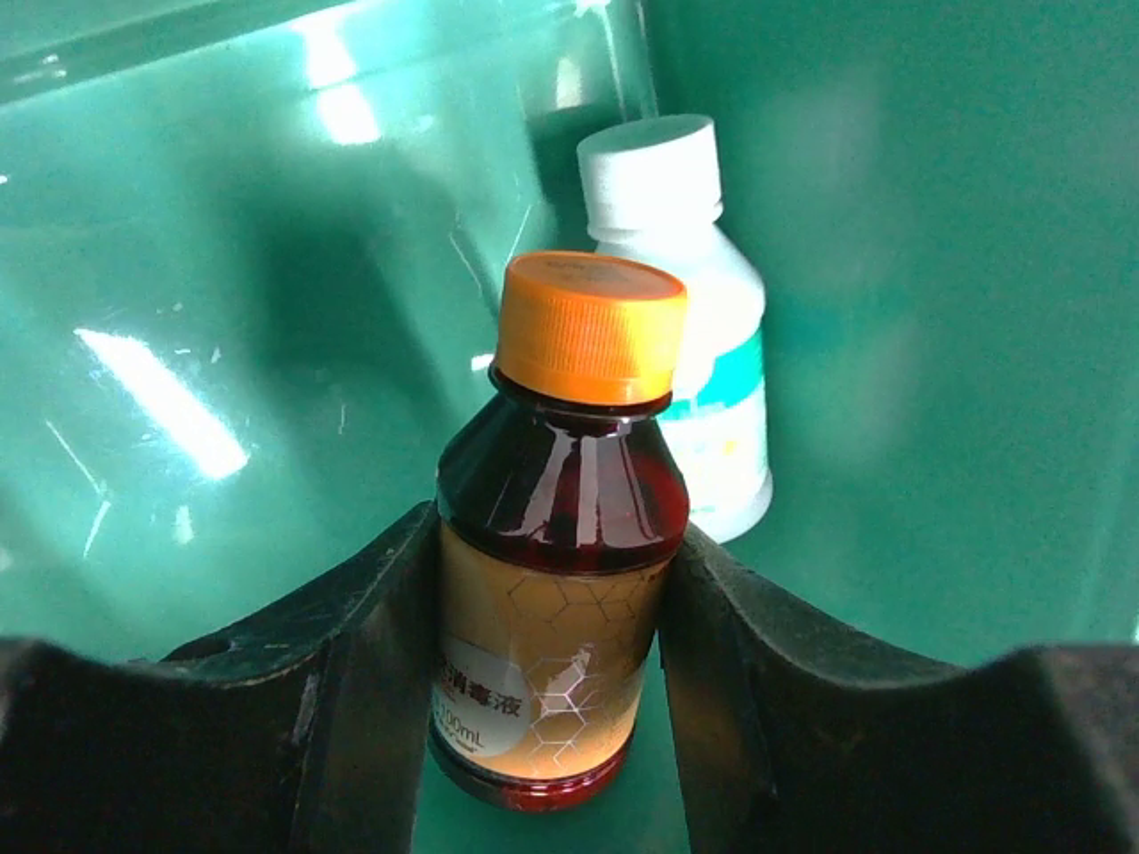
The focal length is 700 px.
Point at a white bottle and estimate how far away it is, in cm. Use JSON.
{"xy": [650, 169], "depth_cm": 14.0}
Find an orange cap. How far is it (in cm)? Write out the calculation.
Position in the image: (591, 324)
Edge pixels: (501, 314), (678, 344)
Size in the image = √((678 − 501)² + (344 − 314)²) = 180 px
Real size ≈ 2.7 cm
Depth = focal length × real size ÷ size in the image = 700 × 2.7 ÷ 180 = 10.5 cm
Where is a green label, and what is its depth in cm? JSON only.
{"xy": [737, 372], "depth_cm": 15.8}
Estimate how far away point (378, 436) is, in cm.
18.1
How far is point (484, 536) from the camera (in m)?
0.107
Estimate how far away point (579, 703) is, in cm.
11.8
